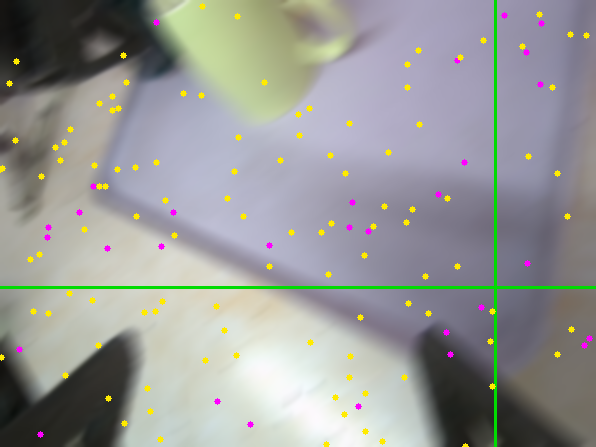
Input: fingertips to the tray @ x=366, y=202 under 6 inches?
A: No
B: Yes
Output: B: Yes
